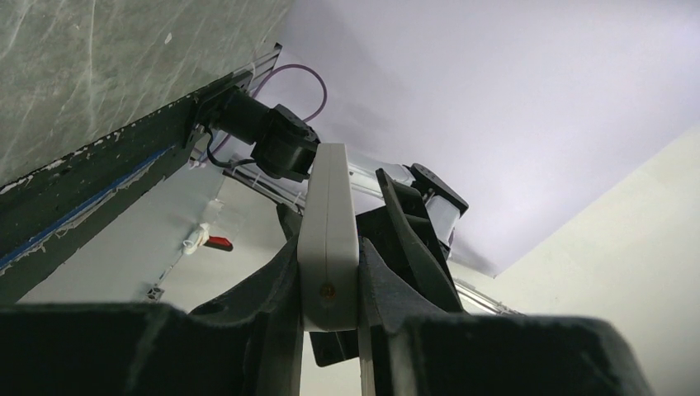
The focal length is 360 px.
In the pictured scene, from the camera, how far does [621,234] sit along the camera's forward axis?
97.5 cm

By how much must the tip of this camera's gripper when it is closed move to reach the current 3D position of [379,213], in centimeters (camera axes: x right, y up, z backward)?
(3.0, 0.7, -13.1)

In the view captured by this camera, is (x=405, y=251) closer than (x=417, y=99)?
Yes

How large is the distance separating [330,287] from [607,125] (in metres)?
0.876

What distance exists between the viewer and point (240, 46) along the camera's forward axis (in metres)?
0.470

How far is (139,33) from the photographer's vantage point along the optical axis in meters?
0.241

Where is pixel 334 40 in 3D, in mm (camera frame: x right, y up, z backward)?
(-29, 322, -714)

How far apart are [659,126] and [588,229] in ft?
1.067

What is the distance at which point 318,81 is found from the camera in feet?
2.492

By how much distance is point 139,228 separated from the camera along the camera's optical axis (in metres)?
0.456

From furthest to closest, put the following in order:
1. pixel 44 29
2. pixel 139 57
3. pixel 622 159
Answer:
pixel 622 159 → pixel 139 57 → pixel 44 29

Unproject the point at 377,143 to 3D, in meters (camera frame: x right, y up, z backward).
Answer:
(0.065, 0.129, -0.816)

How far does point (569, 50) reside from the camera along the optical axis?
68.3 centimetres

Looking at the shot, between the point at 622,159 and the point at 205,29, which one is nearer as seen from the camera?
the point at 205,29

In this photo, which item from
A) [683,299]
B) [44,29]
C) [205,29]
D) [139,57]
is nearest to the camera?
[44,29]

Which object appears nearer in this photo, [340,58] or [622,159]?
[340,58]

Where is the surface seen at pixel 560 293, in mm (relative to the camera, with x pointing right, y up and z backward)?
(665, -292, -1109)

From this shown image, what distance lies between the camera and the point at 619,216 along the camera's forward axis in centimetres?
94.6

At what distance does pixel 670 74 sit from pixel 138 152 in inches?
36.48

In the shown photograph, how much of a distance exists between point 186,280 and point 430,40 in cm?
109.2

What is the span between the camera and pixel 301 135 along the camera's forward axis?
0.490 meters

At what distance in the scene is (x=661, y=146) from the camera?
787mm

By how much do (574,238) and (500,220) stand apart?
0.258m

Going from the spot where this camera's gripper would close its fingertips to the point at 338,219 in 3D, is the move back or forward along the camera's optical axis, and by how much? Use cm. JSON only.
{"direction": "back", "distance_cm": 2.0}

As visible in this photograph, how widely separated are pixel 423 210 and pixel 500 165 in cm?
63.5

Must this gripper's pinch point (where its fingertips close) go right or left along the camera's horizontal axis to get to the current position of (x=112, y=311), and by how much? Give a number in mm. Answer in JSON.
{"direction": "left", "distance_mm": 16}

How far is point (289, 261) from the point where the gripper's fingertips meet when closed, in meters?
0.042
